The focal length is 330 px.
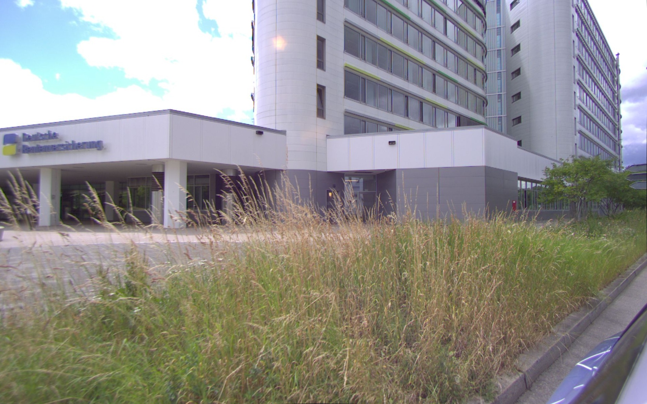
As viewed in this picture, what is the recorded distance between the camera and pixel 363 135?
883 inches

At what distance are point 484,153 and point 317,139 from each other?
410 inches

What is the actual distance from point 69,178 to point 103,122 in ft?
46.5

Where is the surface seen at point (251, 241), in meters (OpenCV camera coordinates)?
(-2.14, 1.32, 10.61)

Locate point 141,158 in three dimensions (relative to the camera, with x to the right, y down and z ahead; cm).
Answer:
(-927, -200, 1749)

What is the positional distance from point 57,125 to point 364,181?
21345 millimetres

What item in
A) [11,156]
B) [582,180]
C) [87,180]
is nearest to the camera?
[582,180]

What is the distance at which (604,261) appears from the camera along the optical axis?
18.6 ft

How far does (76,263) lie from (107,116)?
1436cm

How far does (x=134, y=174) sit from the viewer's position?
2521 cm

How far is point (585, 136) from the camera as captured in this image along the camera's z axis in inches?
1787

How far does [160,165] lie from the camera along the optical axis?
63.7 feet

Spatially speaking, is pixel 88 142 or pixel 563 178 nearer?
pixel 563 178

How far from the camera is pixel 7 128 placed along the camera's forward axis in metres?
20.9

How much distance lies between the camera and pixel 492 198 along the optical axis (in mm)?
20512

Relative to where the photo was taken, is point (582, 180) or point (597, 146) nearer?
point (582, 180)

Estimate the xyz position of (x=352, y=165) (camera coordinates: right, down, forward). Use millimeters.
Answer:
(2293, -2115, 22592)

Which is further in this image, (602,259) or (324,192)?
(324,192)

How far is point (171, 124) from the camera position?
1704 centimetres

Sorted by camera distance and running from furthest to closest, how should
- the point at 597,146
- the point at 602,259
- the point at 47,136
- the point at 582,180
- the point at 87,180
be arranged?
the point at 597,146
the point at 87,180
the point at 47,136
the point at 582,180
the point at 602,259

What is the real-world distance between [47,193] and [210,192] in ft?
32.2

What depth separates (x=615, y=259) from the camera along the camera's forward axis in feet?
19.4

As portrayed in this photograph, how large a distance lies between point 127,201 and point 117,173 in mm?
3229
